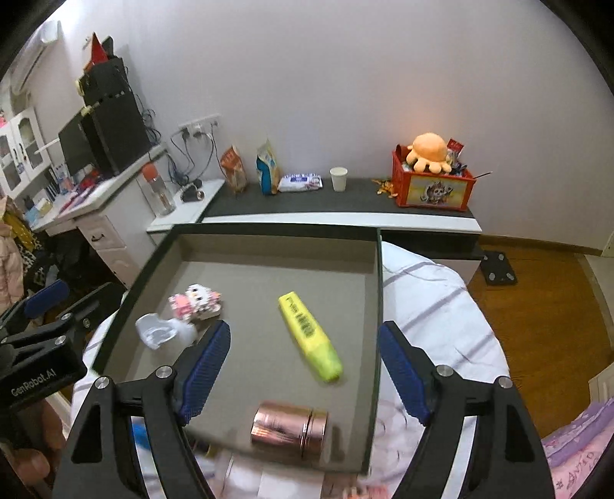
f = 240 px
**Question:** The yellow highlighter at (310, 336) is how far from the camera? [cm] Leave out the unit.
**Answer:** 21.4

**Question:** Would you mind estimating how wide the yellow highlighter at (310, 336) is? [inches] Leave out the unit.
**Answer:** 1.0

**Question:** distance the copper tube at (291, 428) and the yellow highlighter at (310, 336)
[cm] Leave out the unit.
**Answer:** 9.2

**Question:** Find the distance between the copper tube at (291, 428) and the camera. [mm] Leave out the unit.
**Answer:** 136

